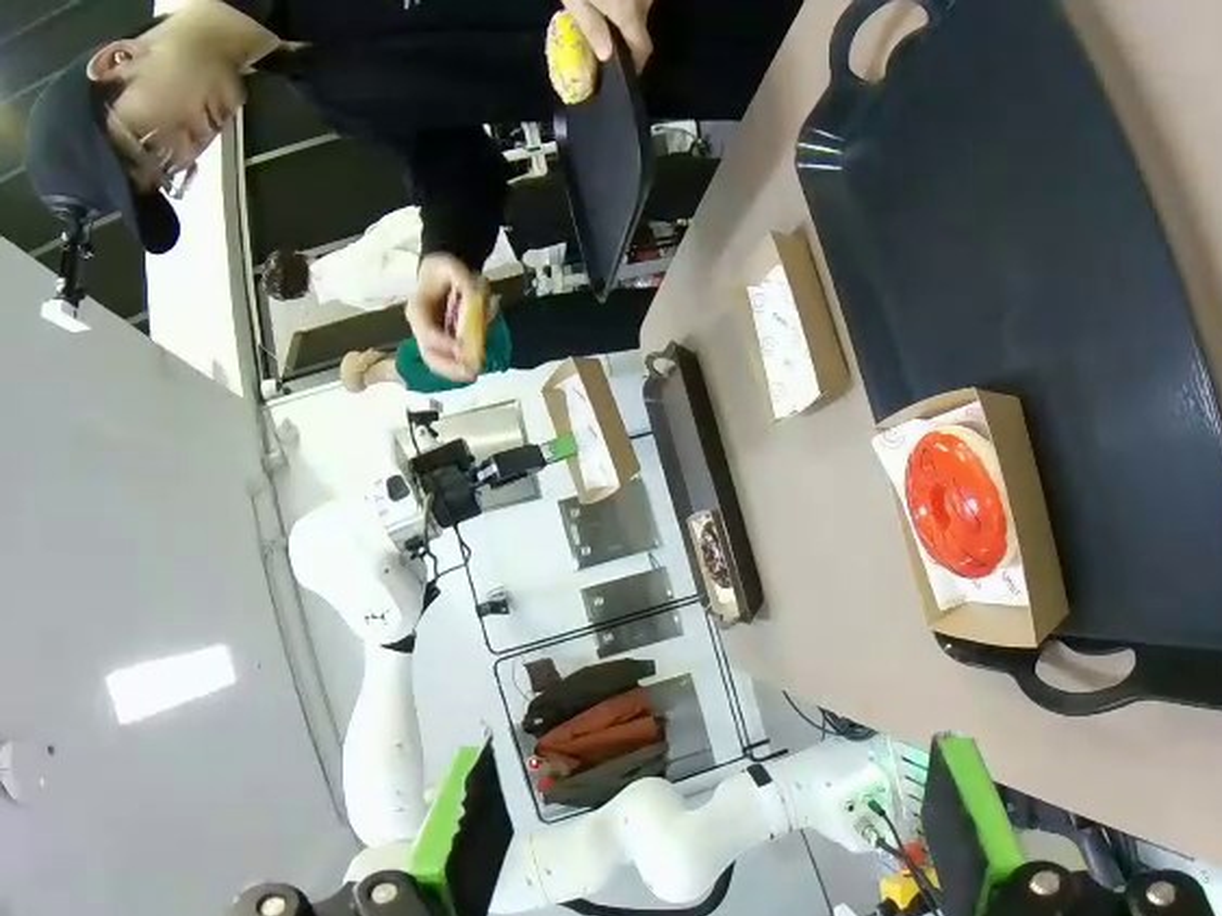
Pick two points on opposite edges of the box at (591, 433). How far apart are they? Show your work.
True size ≈ 15.2 cm
Edges: (566, 360), (613, 494)
Size in pixels = √((613 − 566)² + (494 − 360)²) = 142 px
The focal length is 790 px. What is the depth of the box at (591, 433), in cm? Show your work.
Depth = focal length × true size / size in pixels = 790 × 15.2 / 142 = 84.6 cm
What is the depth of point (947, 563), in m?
0.465
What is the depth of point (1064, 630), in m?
0.418
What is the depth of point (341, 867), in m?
3.626
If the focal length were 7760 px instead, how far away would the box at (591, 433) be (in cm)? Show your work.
Depth = focal length × true size / size in pixels = 7760 × 15.2 / 142 = 830.6 cm
